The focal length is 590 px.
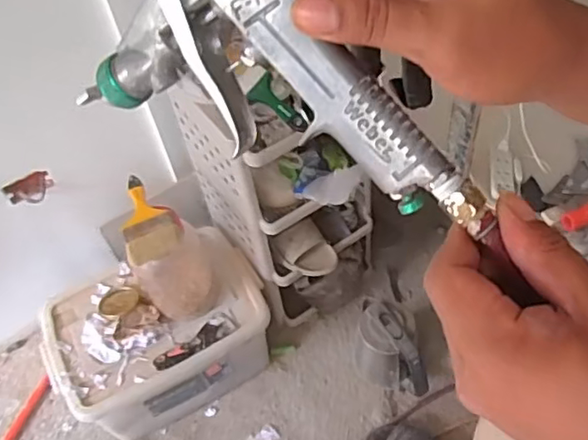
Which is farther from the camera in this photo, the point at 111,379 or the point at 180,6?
the point at 111,379

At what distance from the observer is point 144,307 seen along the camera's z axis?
53.15 inches

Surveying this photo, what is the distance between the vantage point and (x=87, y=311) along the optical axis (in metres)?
1.387

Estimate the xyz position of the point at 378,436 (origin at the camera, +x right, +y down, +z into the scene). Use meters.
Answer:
(0.200, 0.508, 1.360)

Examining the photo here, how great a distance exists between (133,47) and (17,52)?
1.029 m

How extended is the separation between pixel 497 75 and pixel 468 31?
0.079 ft

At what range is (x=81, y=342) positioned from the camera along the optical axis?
1322 millimetres

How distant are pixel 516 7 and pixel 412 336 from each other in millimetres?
1140

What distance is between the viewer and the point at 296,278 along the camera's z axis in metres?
1.386

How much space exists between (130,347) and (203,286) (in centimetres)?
20.3

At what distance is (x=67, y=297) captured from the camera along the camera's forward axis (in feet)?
4.667

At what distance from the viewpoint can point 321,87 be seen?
24.6cm

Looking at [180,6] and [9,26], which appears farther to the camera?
[9,26]

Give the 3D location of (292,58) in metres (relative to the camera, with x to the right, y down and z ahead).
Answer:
(0.000, -0.068, 0.247)

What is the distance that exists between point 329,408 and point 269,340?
24.7 centimetres

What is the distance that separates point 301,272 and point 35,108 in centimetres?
67.2

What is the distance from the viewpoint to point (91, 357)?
1.302 meters

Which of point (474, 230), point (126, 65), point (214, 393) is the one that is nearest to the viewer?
point (474, 230)

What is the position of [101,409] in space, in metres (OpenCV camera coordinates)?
(-0.394, 0.392, 1.227)

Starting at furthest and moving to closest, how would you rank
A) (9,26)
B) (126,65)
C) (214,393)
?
1. (214,393)
2. (9,26)
3. (126,65)

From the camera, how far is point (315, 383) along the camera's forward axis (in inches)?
58.88

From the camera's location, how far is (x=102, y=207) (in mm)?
1429

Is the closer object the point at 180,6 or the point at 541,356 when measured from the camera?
the point at 541,356
